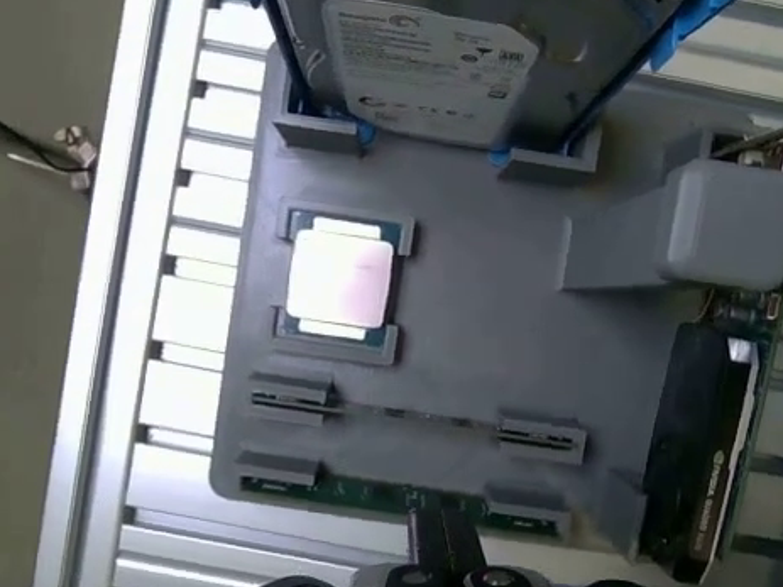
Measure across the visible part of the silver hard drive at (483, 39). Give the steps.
Real span ≈ 10.7 cm
Edge pixels: (290, 39), (653, 39)
Span in pixels = 653 - 290 = 363 px
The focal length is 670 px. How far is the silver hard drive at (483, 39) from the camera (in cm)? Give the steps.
Distance from the camera = focal length × real span / span in pixels = 670 × 10.7 / 363 = 19.7 cm
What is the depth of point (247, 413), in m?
0.278
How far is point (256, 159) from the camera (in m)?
0.296
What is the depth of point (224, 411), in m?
0.304
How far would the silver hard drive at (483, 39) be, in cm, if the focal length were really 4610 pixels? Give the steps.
Distance from the camera = focal length × real span / span in pixels = 4610 × 10.7 / 363 = 135.9 cm
